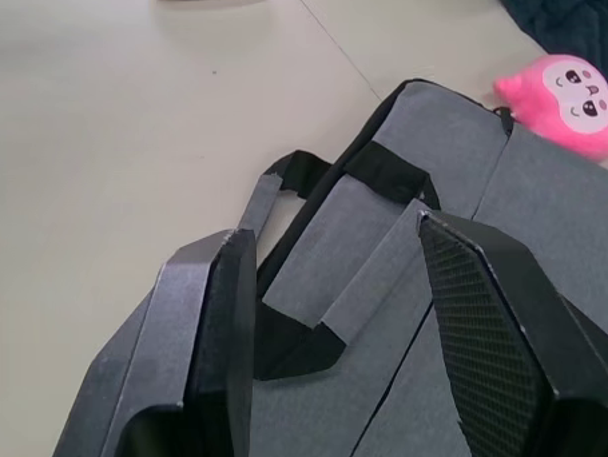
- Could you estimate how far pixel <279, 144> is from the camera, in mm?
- About 396 millimeters
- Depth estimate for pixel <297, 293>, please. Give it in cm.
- About 27.9 centimeters
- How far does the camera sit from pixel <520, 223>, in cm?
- About 34.1 centimeters
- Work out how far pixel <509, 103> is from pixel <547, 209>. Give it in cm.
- About 12.4 centimeters
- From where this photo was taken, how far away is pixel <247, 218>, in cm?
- About 35.2 centimeters
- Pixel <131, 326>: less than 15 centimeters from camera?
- Yep
